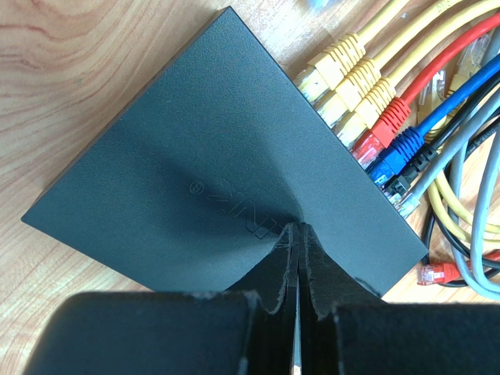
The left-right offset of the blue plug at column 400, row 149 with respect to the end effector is 49 mm to the right.
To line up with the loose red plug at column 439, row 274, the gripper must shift right.
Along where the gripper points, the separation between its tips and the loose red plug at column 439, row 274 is 19 mm.
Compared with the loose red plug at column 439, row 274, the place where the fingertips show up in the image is higher.
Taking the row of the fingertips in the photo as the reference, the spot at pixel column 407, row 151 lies above it.
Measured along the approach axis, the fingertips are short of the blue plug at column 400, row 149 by 41 mm.
